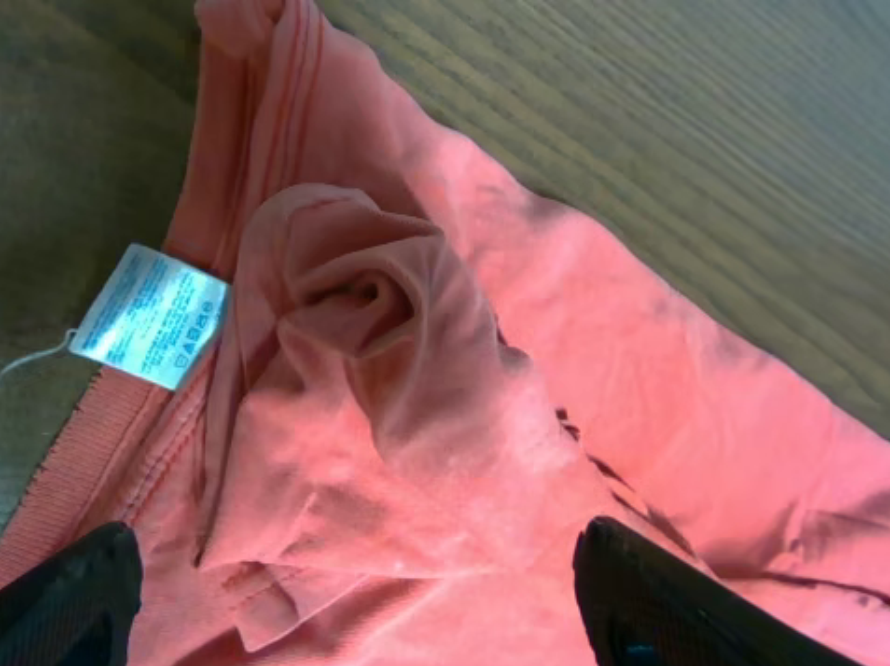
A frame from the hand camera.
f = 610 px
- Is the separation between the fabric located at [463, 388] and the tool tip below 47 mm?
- no
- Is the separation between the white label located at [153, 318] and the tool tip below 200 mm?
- yes
